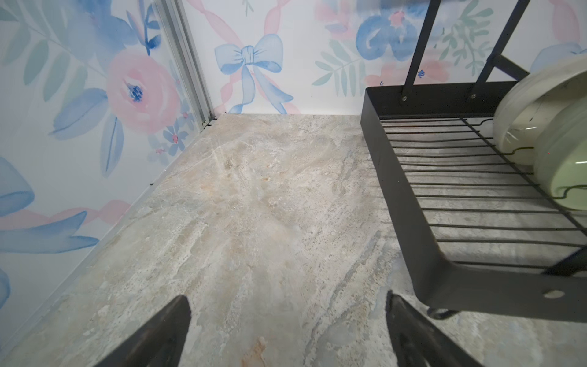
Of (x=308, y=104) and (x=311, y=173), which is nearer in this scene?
(x=311, y=173)

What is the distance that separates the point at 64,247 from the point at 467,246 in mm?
438

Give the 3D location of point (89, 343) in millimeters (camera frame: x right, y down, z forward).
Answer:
(-157, 115, 161)

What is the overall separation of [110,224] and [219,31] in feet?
1.198

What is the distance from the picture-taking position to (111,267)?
208 millimetres

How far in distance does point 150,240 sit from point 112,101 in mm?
204

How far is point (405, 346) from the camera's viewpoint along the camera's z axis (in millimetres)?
83

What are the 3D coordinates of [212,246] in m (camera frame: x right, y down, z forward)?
(-0.081, 0.058, 0.215)

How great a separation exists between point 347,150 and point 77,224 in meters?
0.372

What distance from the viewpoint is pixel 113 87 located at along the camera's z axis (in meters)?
0.291

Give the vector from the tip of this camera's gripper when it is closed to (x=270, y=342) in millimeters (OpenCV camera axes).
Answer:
(-14, 57, 57)

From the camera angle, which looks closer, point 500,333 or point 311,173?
point 500,333

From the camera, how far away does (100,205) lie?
0.282 meters

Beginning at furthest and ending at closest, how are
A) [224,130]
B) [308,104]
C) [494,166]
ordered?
[308,104]
[224,130]
[494,166]

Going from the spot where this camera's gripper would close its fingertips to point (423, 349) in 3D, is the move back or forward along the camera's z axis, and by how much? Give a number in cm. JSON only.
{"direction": "back", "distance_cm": 2.4}

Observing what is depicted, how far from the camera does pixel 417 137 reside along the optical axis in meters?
0.328

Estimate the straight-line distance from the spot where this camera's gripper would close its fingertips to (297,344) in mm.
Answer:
79

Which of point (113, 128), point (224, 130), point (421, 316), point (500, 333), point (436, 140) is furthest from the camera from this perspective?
point (224, 130)

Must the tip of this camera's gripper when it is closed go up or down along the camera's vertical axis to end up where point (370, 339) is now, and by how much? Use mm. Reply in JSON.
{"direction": "down", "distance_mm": 53}

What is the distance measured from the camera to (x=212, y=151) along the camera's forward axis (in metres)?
0.348

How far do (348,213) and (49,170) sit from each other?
33.8 centimetres

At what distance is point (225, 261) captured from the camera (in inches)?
7.94

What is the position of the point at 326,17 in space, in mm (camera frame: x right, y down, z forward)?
(65, -272, 353)

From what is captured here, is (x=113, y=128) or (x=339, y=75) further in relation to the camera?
(x=339, y=75)

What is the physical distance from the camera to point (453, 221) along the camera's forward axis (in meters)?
0.212

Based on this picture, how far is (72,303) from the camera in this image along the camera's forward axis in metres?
0.185

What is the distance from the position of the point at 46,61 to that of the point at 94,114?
0.062 metres
